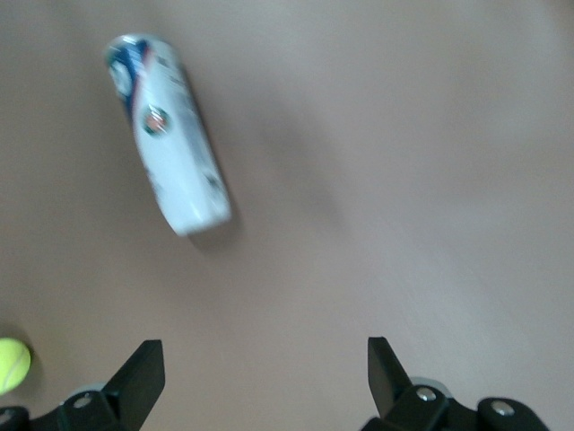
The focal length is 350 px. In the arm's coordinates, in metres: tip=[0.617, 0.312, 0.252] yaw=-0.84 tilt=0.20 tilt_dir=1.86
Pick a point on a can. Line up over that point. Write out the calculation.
Can: at (170, 135)
Spot straight below the gripper: (316, 259)
Gap right in the picture ≈ -0.139 m
Gap up in the picture ≈ 0.138 m
Picture right, in the arm's axes = (cos(yaw), sin(yaw)) = (cos(-0.84), sin(-0.84)) = (0.667, -0.745)
Picture up, in the arm's axes = (-sin(yaw), cos(yaw)) = (0.745, 0.667)
Move = gap right × picture right + gap up × picture up = -0.139 × (0.667, -0.745) + 0.138 × (0.745, 0.667) = (0.010, 0.196) m
Target = tip + move = (0.617, 0.312) + (0.010, 0.196) = (0.627, 0.508) m
Length of the move = √(0.010² + 0.196²) = 0.196 m
Already lined up (within 0.02 m)? 0.196 ≥ 0.02, so no
